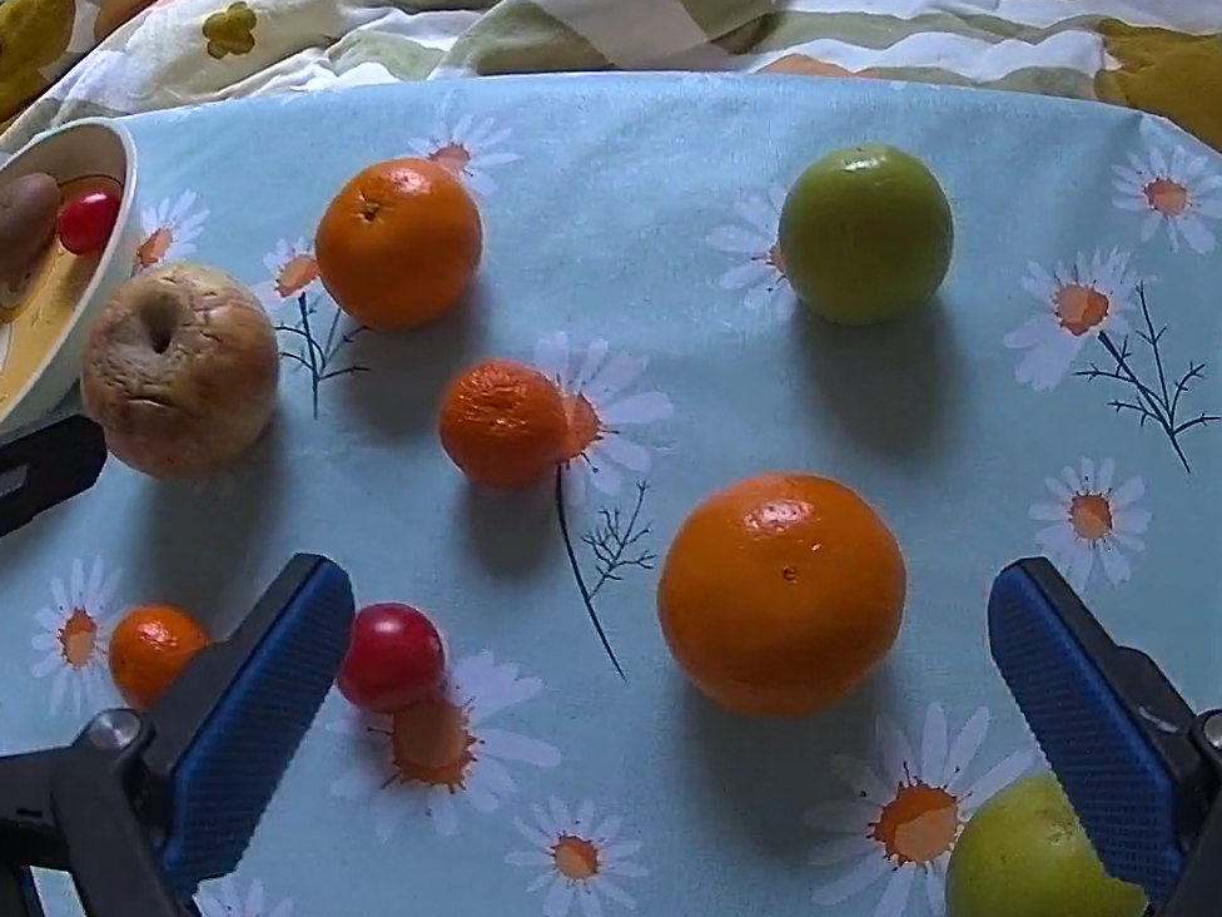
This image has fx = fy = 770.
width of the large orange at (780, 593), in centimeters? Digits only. 5.7
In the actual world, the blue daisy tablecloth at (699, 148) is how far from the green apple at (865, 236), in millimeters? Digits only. 100
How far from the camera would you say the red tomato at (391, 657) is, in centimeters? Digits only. 18.0
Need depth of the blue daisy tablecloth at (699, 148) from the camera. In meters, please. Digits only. 0.287
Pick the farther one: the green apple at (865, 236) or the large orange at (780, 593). green apple
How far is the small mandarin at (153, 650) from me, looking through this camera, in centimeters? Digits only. 17.8
